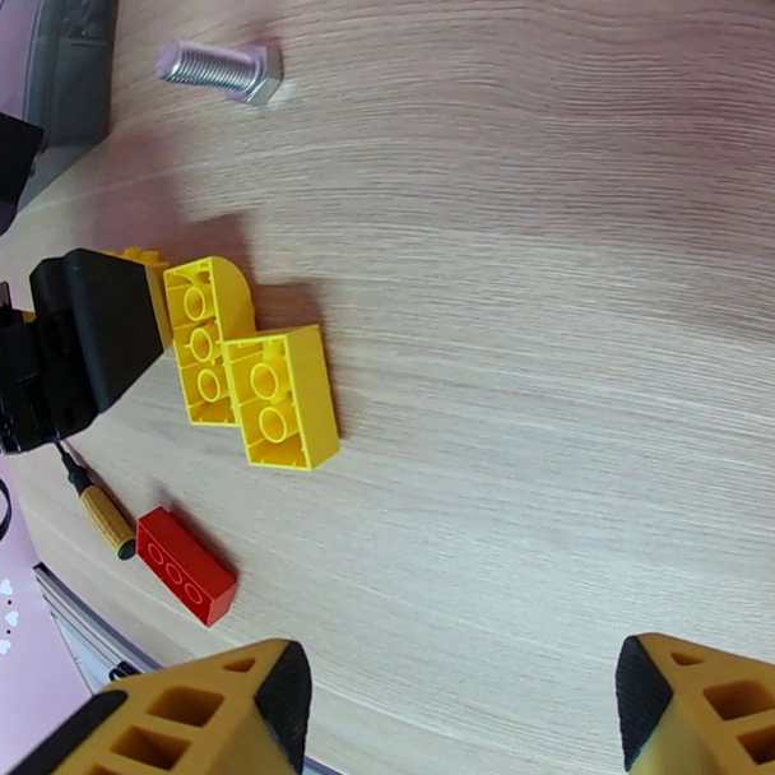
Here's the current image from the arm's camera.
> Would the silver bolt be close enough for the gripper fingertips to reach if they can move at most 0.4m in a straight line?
Yes
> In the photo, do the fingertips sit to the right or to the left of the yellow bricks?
Right
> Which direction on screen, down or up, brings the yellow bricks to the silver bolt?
Up
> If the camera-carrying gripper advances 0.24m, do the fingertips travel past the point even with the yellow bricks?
Yes
